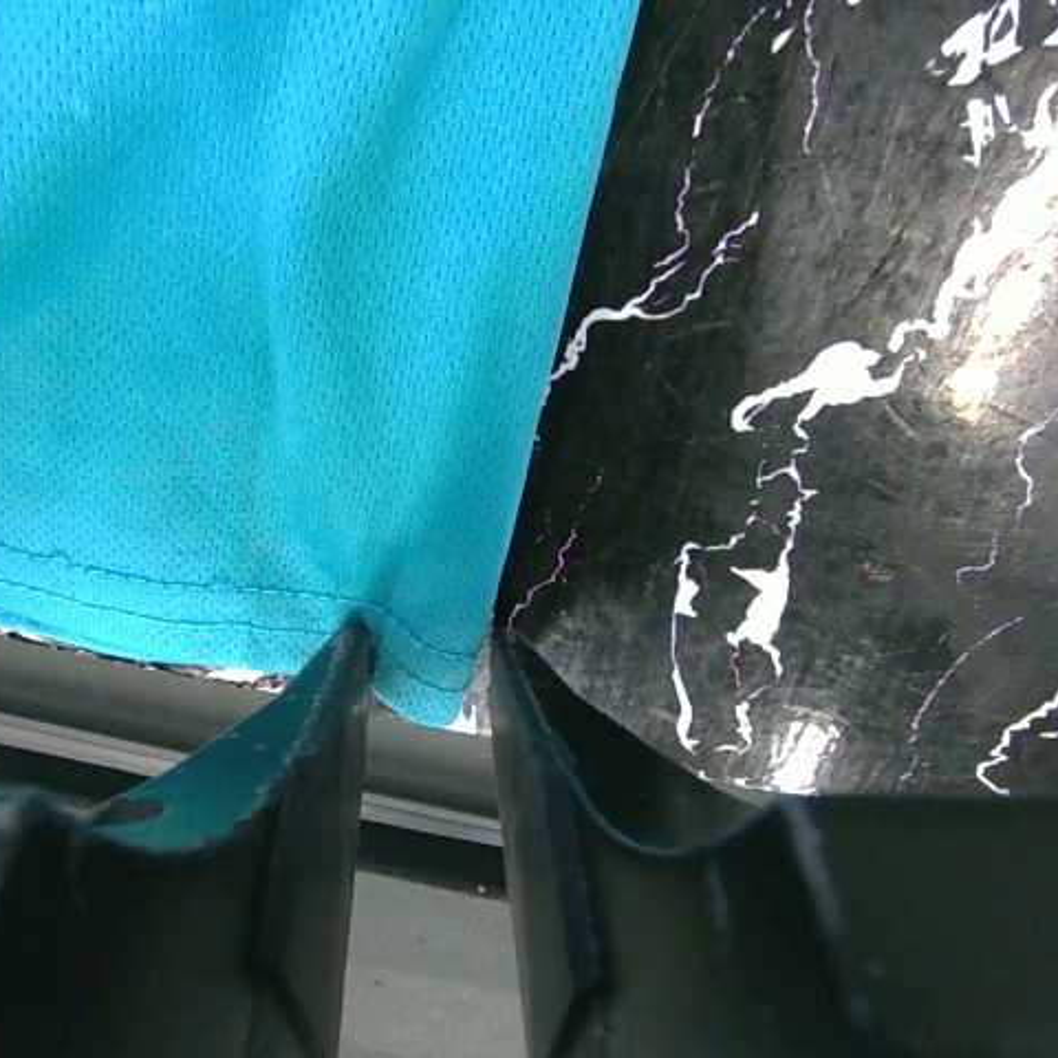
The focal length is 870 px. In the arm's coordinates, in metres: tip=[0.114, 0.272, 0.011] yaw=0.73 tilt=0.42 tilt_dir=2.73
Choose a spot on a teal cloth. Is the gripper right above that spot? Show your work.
Teal cloth: pixel (142, 318)
Where the gripper would land: (426, 650)
Gap right in the picture ~ -0.035 m
Gap up in the picture ~ 0.060 m
Picture right, in the arm's axes = (cos(yaw), sin(yaw)) = (cos(0.73), sin(0.73)) = (0.745, 0.667)
Picture up, in the arm's axes = (-sin(yaw), cos(yaw)) = (-0.667, 0.745)
Move = gap right * picture right + gap up * picture up = -0.035 * (0.745, 0.667) + 0.060 * (-0.667, 0.745) = (-0.066, 0.021) m
New position = tip + move = (0.114, 0.272) + (-0.066, 0.021) = (0.048, 0.293) m
Length of the move = sqrt((-0.066)**2 + 0.021**2) = 0.069 m
Lined up (within 0.02 m)? 0.069 >= 0.02, so no
